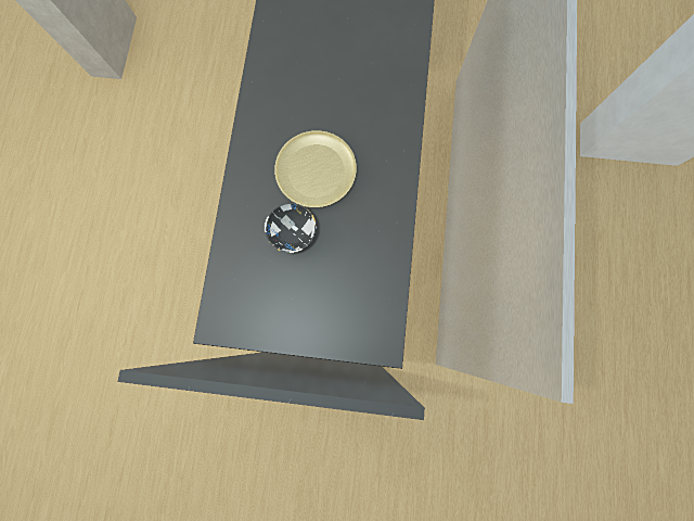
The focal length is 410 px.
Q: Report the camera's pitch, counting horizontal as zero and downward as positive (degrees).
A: 79
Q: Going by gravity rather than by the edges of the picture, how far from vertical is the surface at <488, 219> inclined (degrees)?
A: 0
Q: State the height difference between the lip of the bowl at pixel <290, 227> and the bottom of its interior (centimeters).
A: 3.5
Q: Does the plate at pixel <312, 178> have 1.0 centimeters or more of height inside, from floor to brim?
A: Yes.
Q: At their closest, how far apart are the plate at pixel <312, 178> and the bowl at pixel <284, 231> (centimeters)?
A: 1.1
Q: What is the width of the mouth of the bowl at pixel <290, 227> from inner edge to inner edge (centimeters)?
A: 11.8
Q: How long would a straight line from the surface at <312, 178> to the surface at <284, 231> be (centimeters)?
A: 15.6
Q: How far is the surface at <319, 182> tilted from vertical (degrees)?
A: 90
